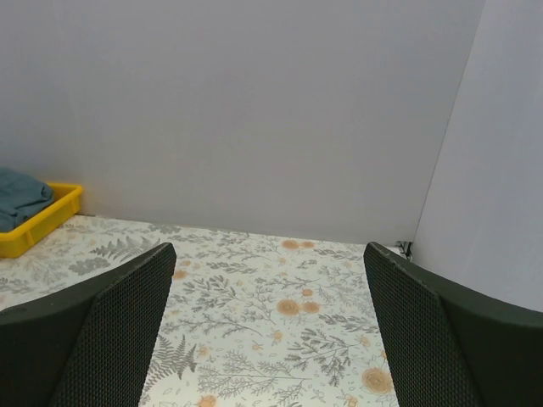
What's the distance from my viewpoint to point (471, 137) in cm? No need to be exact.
58 cm.
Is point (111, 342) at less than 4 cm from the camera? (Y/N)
N.
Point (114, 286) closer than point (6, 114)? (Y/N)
Y.
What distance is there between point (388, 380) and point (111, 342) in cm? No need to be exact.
47 cm.
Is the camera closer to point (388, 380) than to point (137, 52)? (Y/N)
Y.
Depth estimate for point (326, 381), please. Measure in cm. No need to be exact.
46 cm.
